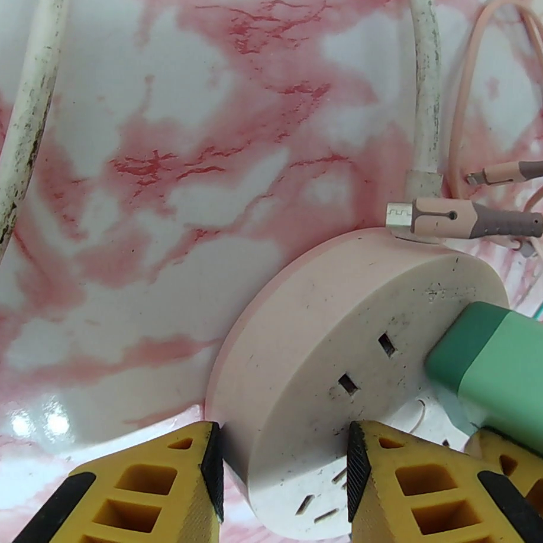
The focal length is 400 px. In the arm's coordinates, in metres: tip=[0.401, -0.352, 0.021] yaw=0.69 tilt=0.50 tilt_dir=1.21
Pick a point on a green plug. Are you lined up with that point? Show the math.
Green plug: at (518, 375)
Where the gripper would land: (261, 425)
Offset right in the image ≈ 0.043 m
Offset up in the image ≈ 0.021 m
Image right, in the arm's axes = (cos(yaw), sin(yaw)) = (cos(0.69), sin(0.69)) = (0.771, 0.637)
Image up, in the arm's axes = (-sin(yaw), cos(yaw)) = (-0.637, 0.771)
Move = offset right × image right + offset up × image up = 0.043 × (0.771, 0.637) + 0.021 × (-0.637, 0.771) = (0.020, 0.044) m
New position = tip + move = (0.401, -0.352) + (0.020, 0.044) = (0.421, -0.308) m
Length of the move = √(0.020² + 0.044²) = 0.048 m
Lined up (within 0.02 m)? 0.048 ≥ 0.02, so no
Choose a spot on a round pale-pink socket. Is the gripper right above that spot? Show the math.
Round pale-pink socket: at (329, 338)
Where the gripper would land: (261, 425)
Offset right in the image ≈ 0.009 m
Offset up in the image ≈ 0.029 m
Image right, in the arm's axes = (cos(yaw), sin(yaw)) = (cos(0.69), sin(0.69)) = (0.771, 0.637)
Image up, in the arm's axes = (-sin(yaw), cos(yaw)) = (-0.637, 0.771)
Move = offset right × image right + offset up × image up = 0.009 × (0.771, 0.637) + 0.029 × (-0.637, 0.771) = (-0.012, 0.028) m
New position = tip + move = (0.401, -0.352) + (-0.012, 0.028) = (0.389, -0.324) m
Length of the move = √((-0.012)² + 0.028²) = 0.030 m
Lined up (within 0.02 m)? 0.030 ≥ 0.02, so no
